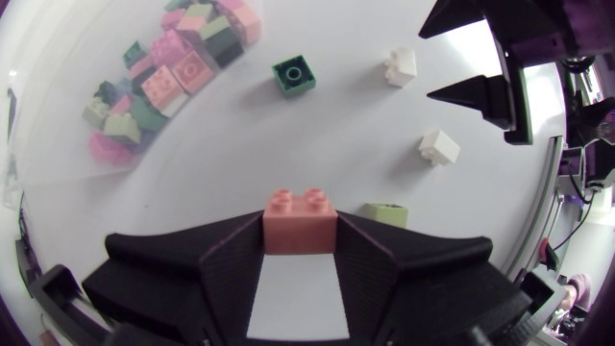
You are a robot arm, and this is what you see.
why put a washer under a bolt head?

It spreads the clamping load and protects the surface underneath.

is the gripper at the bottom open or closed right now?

closed on a brick

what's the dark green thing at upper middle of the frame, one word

brick

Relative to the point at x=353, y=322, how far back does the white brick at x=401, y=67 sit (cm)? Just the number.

12.0

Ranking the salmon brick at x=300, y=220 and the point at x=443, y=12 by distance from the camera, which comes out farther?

point at x=443, y=12

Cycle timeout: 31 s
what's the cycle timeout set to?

31 s

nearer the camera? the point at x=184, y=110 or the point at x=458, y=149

point at x=458, y=149

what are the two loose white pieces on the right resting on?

the white table surface

